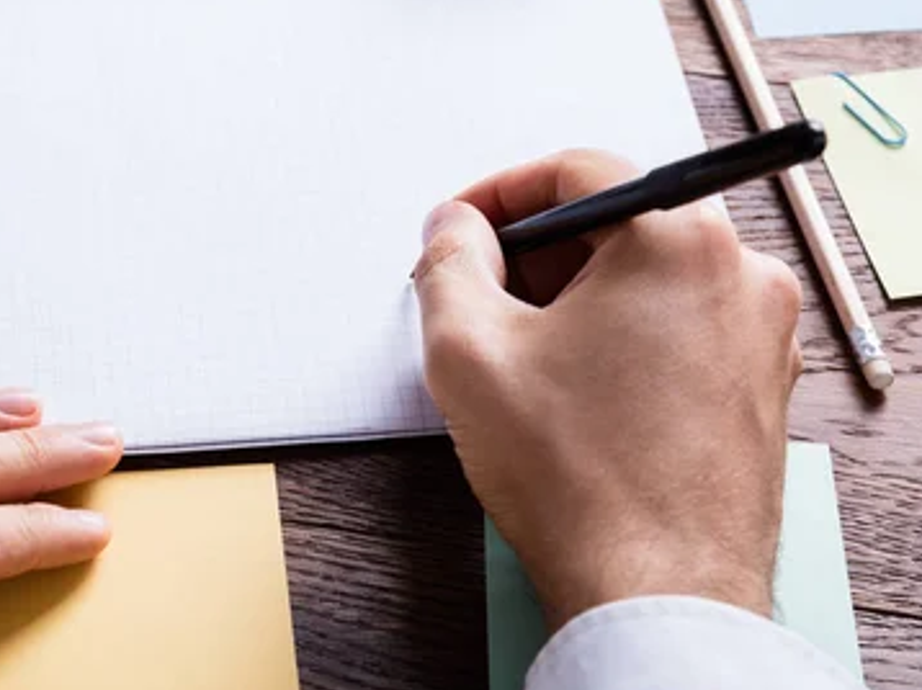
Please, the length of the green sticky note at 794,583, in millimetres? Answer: approximately 97 millimetres
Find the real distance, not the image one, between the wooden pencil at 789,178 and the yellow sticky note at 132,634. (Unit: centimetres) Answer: approximately 24.4 centimetres
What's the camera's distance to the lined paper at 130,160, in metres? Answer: approximately 0.743 metres
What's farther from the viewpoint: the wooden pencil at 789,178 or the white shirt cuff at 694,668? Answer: the wooden pencil
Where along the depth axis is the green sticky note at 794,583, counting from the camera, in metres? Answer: approximately 0.671 metres
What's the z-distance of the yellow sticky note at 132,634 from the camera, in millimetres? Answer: approximately 658 millimetres
